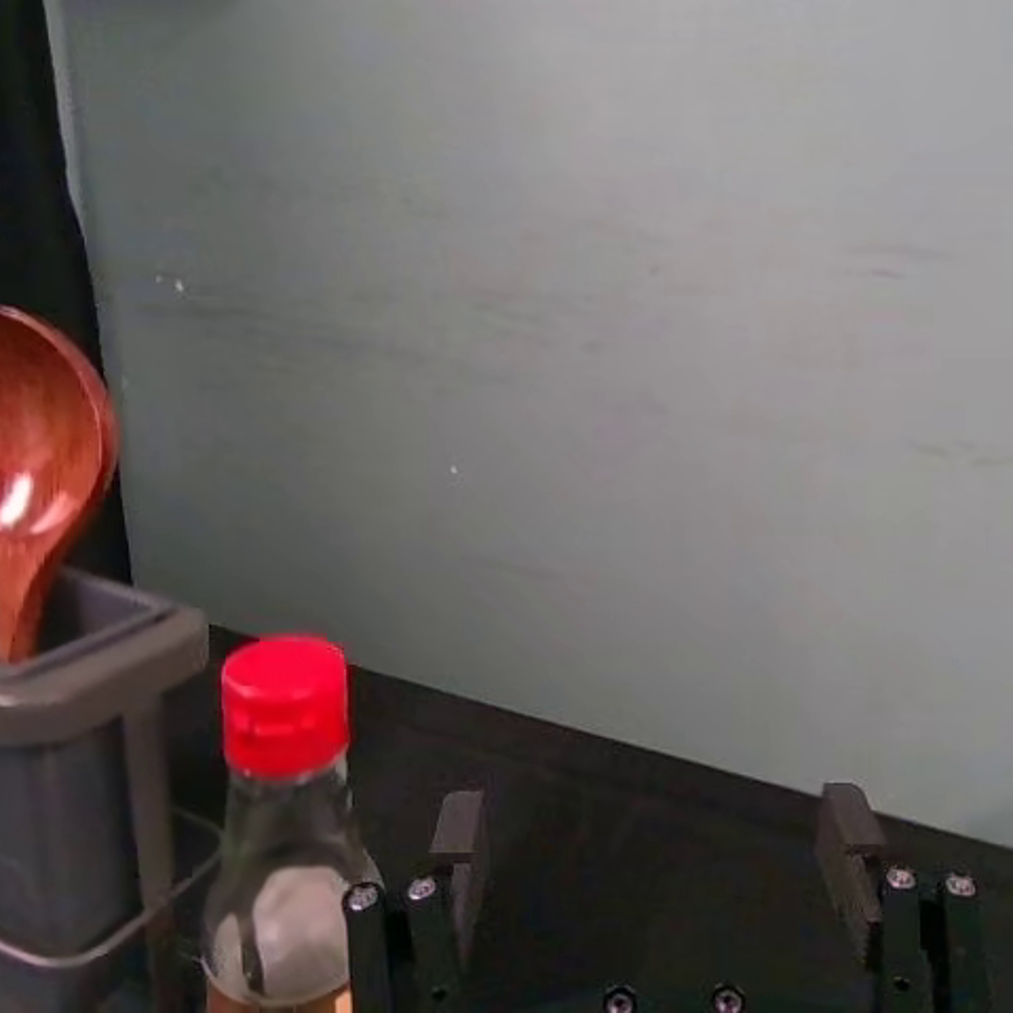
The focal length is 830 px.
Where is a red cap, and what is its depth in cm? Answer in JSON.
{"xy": [285, 684], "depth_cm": 19.5}
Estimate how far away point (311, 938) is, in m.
0.21
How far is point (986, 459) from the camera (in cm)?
64.9
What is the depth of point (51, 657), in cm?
20.7
